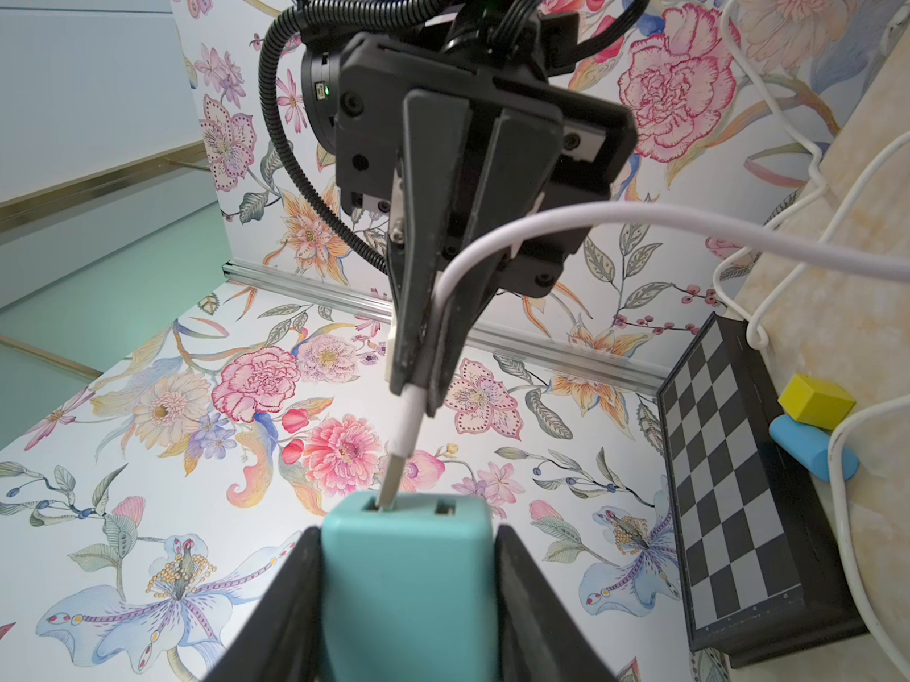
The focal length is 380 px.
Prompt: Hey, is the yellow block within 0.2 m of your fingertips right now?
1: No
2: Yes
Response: 1

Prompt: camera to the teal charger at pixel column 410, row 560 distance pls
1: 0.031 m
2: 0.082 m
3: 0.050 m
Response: 2

